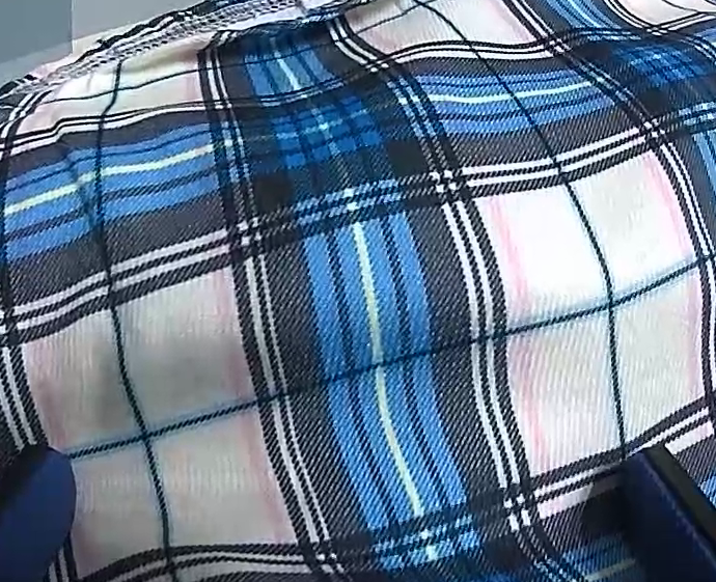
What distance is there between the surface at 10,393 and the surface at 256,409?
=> about 4.2 cm
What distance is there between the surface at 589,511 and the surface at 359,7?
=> about 12.2 cm
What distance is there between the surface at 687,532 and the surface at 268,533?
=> about 6.5 cm
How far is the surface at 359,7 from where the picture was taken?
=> about 14.5 cm
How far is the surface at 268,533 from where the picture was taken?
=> about 9.6 cm
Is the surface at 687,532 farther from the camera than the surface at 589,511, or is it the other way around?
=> the surface at 589,511
